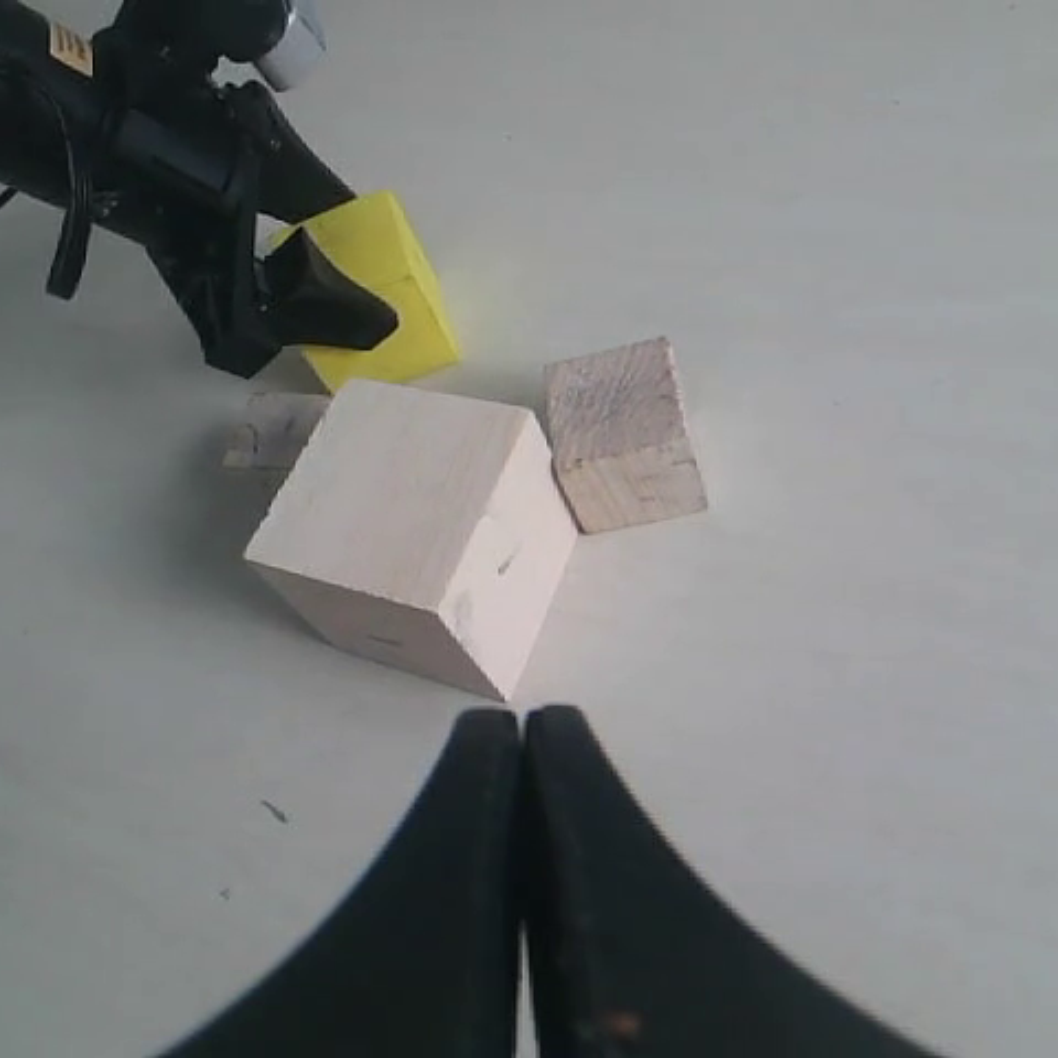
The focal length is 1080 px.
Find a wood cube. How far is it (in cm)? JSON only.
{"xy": [415, 534], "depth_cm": 35.9}
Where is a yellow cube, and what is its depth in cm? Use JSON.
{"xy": [366, 236], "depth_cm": 46.6}
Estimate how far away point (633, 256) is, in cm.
51.0
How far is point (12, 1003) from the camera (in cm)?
40.3
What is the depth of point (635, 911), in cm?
7.7
